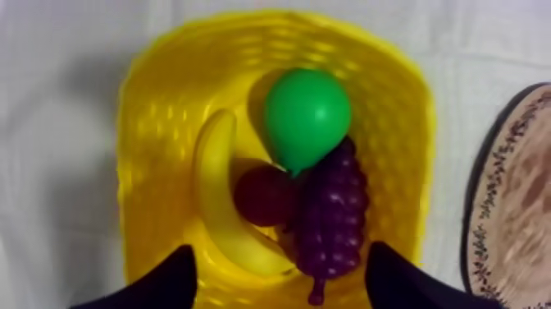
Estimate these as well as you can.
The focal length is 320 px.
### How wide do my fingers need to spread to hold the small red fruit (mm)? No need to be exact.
51 mm

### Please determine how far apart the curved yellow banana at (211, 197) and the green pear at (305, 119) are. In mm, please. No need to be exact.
99 mm

